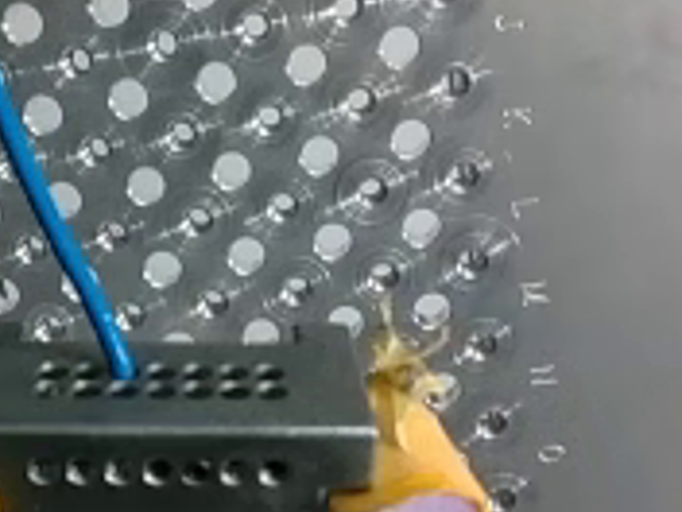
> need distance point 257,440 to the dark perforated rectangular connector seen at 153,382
1.4 centimeters.
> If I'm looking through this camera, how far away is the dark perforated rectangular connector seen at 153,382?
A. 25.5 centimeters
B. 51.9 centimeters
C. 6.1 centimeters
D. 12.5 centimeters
D
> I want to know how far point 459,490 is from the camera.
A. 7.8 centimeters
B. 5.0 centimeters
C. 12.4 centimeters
C
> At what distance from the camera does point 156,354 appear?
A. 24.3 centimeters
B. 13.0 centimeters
B
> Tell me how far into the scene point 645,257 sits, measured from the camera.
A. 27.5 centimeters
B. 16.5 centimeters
A
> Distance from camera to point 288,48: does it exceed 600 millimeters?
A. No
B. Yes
A
